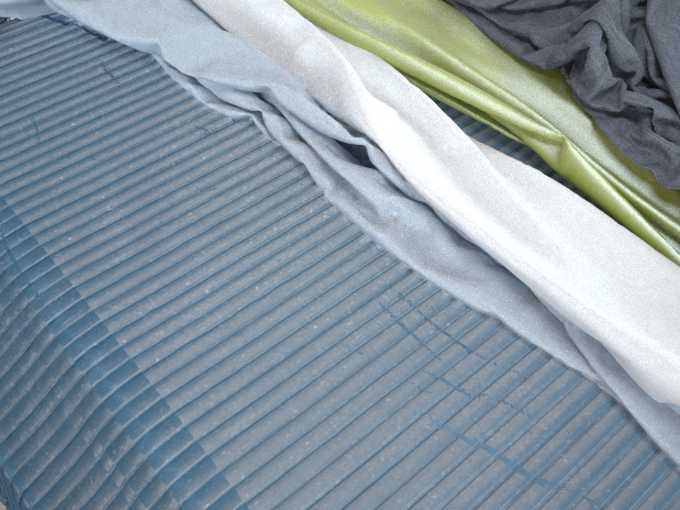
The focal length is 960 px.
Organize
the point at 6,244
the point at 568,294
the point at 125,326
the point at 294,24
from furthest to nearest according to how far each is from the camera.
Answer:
the point at 294,24 → the point at 6,244 → the point at 125,326 → the point at 568,294

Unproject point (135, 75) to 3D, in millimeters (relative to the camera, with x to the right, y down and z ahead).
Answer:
(-384, -334, 1799)

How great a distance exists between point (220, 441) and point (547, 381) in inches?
17.5

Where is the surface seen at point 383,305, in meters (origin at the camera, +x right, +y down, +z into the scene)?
(0.07, 0.07, 1.45)

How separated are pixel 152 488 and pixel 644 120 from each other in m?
0.92

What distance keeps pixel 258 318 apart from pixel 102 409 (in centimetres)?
24

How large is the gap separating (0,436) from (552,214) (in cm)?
85

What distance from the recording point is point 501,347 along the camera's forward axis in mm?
1408

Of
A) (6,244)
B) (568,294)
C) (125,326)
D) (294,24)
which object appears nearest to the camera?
(568,294)

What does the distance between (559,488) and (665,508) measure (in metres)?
0.13

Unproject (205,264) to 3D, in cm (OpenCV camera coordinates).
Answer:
(-20, 1, 150)

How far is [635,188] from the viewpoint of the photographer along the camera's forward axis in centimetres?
154

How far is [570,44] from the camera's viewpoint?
160cm

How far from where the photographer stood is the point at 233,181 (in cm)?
162

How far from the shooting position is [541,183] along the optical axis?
1556 mm

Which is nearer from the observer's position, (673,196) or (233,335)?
(233,335)

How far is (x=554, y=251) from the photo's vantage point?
1461 mm

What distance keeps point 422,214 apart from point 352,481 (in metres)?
0.43

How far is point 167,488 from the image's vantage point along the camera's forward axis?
128 cm

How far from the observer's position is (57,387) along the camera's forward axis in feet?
4.59

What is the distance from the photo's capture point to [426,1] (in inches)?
73.1

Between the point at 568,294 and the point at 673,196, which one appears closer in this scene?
the point at 568,294

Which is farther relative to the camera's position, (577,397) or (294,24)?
(294,24)
